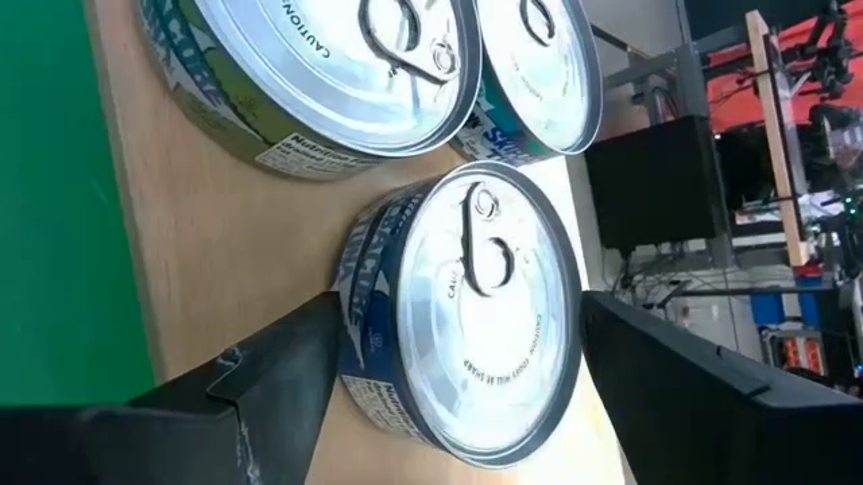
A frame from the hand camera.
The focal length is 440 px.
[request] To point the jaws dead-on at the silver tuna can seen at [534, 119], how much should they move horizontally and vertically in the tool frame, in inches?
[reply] right: 1.0 in; up: 1.6 in
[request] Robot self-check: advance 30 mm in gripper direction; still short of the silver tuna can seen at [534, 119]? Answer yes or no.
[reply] yes
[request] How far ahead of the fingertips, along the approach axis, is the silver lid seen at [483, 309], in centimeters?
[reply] 0.9 cm
